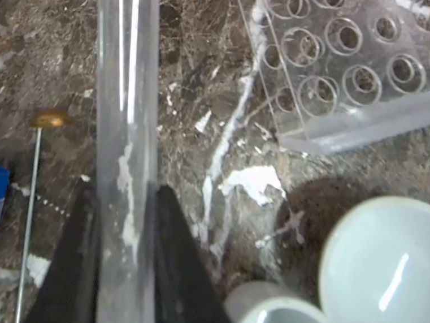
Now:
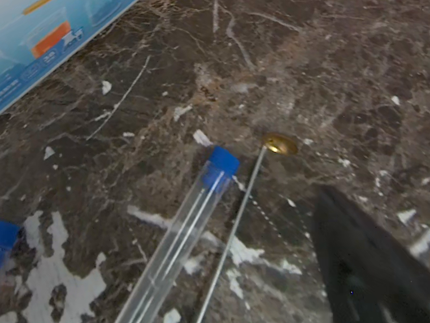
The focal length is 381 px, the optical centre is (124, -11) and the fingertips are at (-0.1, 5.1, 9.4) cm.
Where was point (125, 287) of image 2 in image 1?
out of view
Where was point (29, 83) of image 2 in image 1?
out of view
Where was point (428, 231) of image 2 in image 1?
[226, 127]
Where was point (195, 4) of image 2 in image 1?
out of view
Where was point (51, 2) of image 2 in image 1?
out of view
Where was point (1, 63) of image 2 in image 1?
out of view
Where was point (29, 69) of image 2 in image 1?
out of view
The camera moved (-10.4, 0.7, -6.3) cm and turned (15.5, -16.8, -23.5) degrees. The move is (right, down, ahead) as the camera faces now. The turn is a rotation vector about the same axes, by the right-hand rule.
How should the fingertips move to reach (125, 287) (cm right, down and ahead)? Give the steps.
Same point in image 1: out of view, so can't triangulate
Estimated depth ≈ 19.9 cm
Right of the camera ≈ 0.1 cm
Down from the camera ≈ 14.6 cm
Offset = (right, down, depth) - fingertips = (0.1, 14.6, 19.9) - (-0.1, 5.1, 9.4) = (0.2, 9.5, 10.5) cm
Between the fingers? no
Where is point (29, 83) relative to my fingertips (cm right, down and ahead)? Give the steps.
Same point in image 1: out of view, so can't triangulate
Estimated depth ≈ 24.2 cm
Right of the camera ≈ -6.0 cm
Down from the camera ≈ 5.6 cm
Offset = (right, down, depth) - fingertips = (-6.0, 5.6, 24.2) - (-0.1, 5.1, 9.4) = (-5.9, 0.5, 14.8) cm
Between the fingers? no
